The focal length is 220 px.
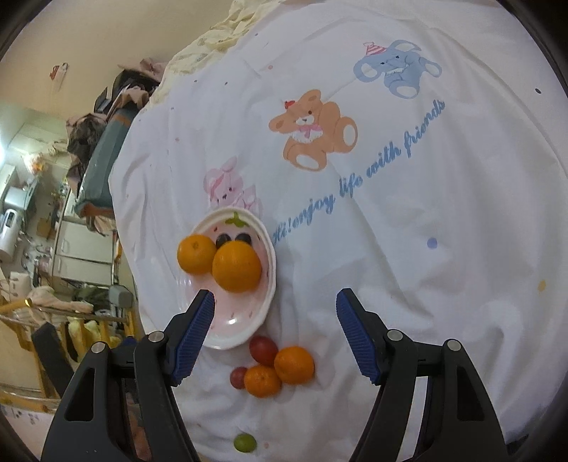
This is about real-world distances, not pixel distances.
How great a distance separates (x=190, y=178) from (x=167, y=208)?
0.085 metres

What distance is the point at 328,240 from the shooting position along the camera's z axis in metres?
0.219

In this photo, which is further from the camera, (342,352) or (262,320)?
(262,320)

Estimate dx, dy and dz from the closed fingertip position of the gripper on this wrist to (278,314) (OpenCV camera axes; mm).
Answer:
(2, 52, 110)

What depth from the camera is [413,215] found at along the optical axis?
17.2 centimetres

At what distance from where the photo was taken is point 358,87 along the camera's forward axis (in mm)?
223

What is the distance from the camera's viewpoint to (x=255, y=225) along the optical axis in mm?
270

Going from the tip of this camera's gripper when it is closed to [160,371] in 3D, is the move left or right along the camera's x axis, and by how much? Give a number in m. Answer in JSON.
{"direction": "left", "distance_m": 0.040}

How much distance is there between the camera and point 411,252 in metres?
0.169

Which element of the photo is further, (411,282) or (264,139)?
(264,139)

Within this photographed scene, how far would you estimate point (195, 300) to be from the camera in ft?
0.330

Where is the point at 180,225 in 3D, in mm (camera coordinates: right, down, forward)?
(-176, -20, 379)

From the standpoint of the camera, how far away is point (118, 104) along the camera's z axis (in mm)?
618

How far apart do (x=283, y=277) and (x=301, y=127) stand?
0.193 metres

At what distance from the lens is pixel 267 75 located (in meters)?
0.328

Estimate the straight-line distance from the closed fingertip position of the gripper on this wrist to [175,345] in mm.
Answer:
71

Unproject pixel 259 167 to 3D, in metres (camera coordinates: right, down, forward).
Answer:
(-0.023, -0.096, 0.295)

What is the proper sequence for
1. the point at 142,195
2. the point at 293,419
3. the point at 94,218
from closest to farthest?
1. the point at 293,419
2. the point at 142,195
3. the point at 94,218

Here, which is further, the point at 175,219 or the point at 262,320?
the point at 175,219

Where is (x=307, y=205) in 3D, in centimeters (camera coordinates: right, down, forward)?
(3.5, -3.4, 23.8)

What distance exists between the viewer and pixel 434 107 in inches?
6.13

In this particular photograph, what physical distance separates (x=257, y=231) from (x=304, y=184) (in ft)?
0.262

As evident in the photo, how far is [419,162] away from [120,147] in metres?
0.821

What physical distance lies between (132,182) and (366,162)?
57.1cm

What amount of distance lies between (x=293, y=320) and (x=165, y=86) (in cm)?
84.8

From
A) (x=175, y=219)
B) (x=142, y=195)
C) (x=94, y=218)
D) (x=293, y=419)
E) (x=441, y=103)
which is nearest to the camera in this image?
(x=441, y=103)

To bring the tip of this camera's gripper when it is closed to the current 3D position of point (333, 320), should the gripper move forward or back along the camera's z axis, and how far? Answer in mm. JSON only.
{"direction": "forward", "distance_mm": 69}
